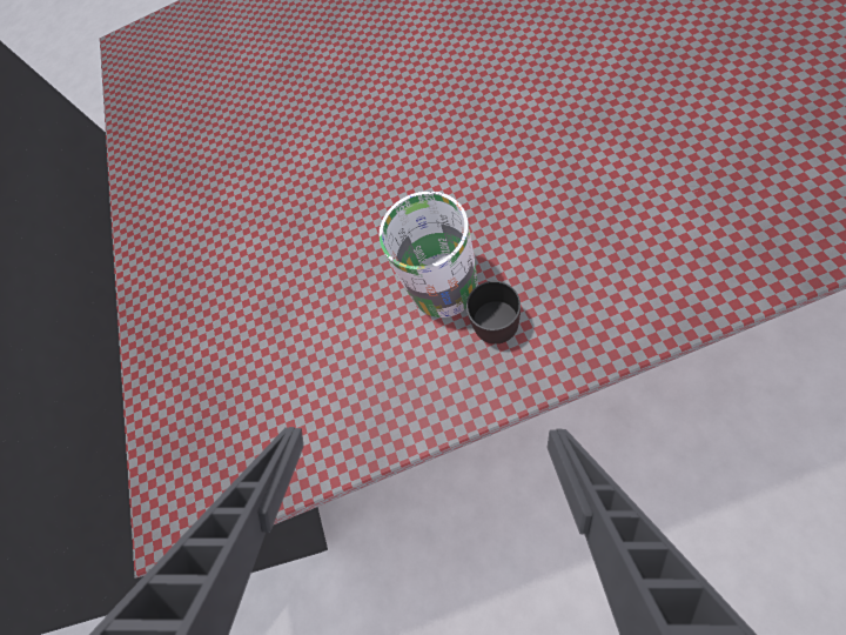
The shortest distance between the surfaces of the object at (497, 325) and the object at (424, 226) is 0.7 cm.
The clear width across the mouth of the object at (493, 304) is 4.5 cm.
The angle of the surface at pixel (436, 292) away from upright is 1°.
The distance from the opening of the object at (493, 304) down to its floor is 4.1 cm.
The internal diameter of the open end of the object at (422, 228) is 6.9 cm.
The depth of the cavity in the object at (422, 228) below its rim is 10.0 cm.
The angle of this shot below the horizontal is 65°.
